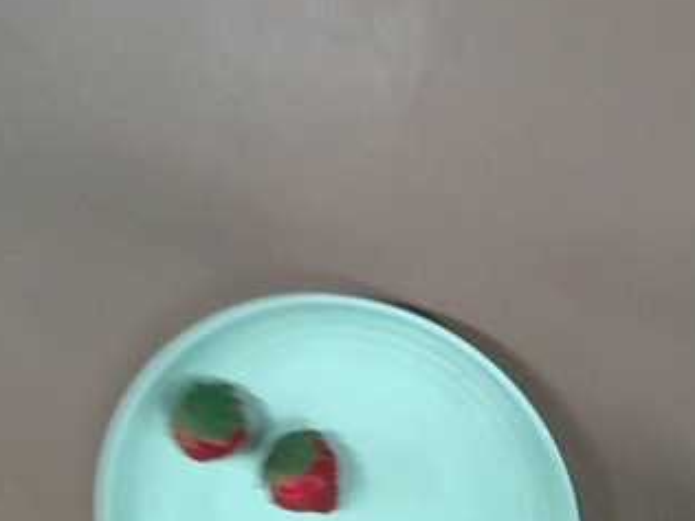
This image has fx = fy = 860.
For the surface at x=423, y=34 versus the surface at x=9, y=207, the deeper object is the surface at x=9, y=207.
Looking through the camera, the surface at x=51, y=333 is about 15.6 inches away.
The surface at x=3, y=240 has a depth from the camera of 15.6 inches.
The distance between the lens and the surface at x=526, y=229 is 13.4 inches.
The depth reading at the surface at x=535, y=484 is 13.3 inches.
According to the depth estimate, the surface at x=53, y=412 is 15.8 inches from the camera.
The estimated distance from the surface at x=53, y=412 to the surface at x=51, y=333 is 1.5 inches.
